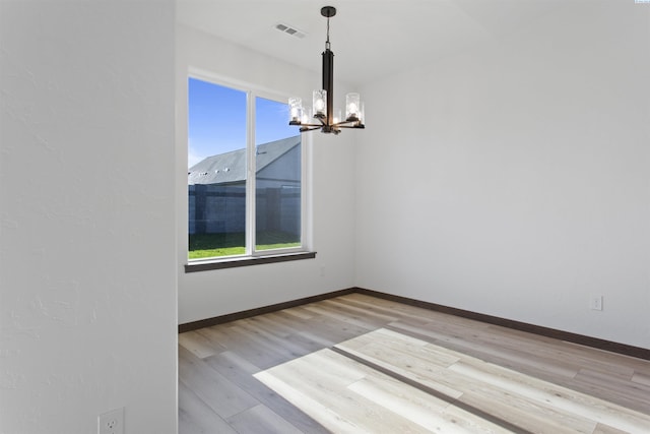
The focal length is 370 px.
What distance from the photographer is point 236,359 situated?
2770 millimetres

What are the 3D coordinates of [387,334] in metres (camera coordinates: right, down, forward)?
(0.57, 1.07, 3.33)

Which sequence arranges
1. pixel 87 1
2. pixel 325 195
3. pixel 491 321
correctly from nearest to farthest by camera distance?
1. pixel 87 1
2. pixel 491 321
3. pixel 325 195

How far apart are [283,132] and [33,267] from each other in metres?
3.37

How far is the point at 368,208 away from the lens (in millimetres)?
4871

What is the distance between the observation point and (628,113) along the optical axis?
2893mm

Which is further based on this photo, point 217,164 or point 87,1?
point 217,164

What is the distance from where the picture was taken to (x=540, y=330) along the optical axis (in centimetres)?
332

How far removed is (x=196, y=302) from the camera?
3.48 m

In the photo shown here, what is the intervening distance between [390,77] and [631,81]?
2.43 meters

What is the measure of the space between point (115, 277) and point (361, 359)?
194 centimetres

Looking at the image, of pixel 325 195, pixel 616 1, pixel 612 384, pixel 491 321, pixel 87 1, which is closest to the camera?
pixel 87 1

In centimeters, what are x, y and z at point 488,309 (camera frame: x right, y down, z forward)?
(165, 93, 371)

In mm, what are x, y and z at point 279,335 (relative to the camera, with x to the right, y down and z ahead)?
(-405, 1064, 3291)

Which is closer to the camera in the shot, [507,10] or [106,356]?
[106,356]

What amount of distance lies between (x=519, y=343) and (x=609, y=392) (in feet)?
2.81

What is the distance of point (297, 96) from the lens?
14.1 ft

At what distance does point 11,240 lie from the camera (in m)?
1.19

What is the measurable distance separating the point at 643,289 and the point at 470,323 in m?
1.40

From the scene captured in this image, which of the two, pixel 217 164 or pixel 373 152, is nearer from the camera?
pixel 217 164

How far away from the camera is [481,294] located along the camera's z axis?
3.76 m

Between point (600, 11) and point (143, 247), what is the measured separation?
380 cm

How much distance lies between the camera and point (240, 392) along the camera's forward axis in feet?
7.41
